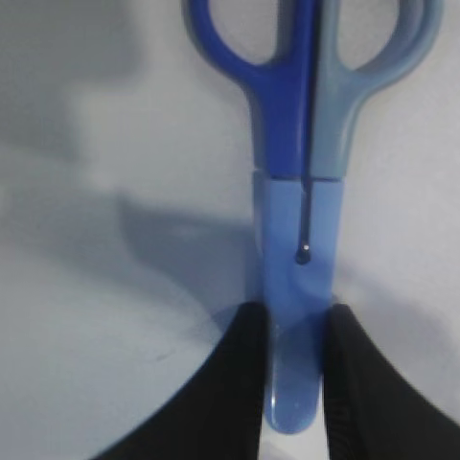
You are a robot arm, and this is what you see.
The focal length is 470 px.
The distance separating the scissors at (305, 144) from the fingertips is 0.051 meters.
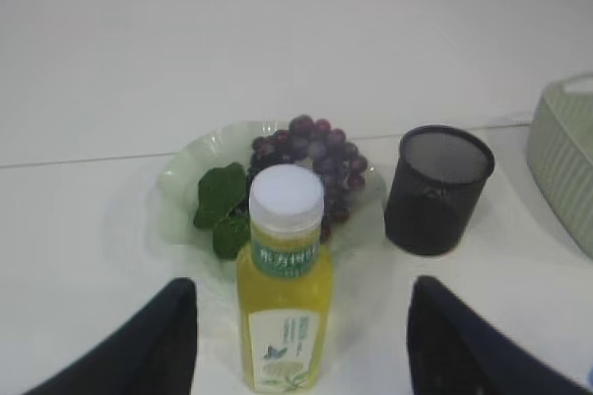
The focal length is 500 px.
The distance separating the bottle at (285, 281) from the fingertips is 0.174 meters.
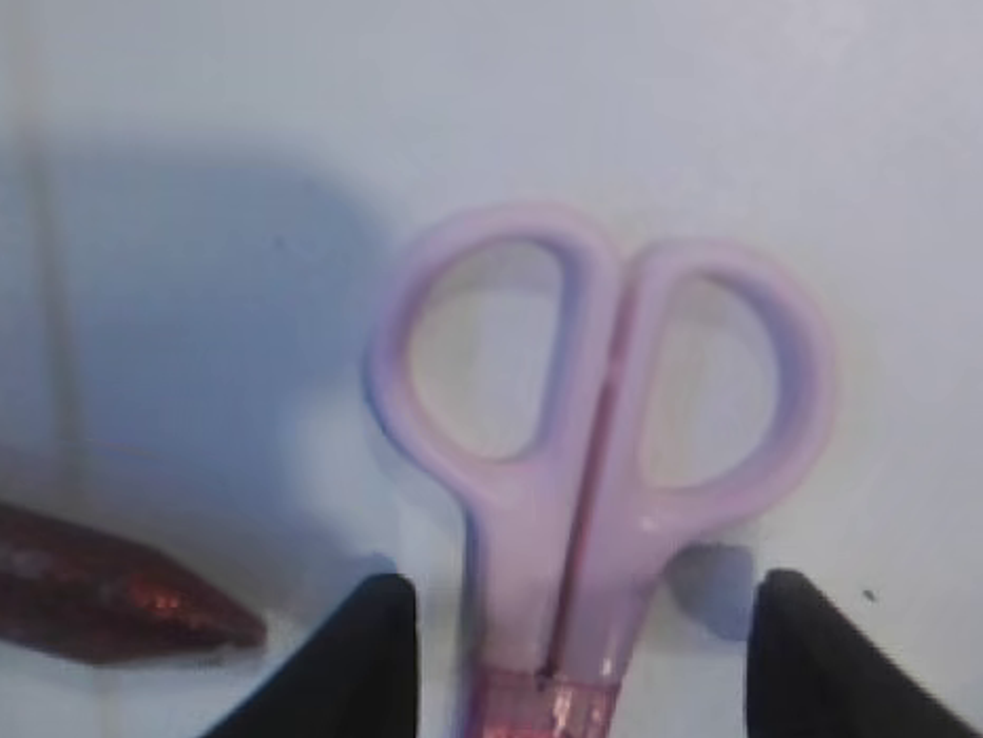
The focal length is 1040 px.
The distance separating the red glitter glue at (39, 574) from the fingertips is 0.060 meters.
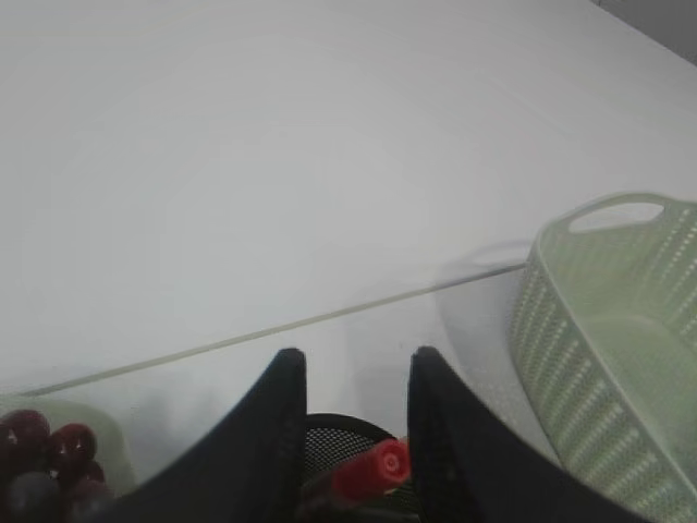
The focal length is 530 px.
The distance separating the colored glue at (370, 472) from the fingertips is 0.054 meters.
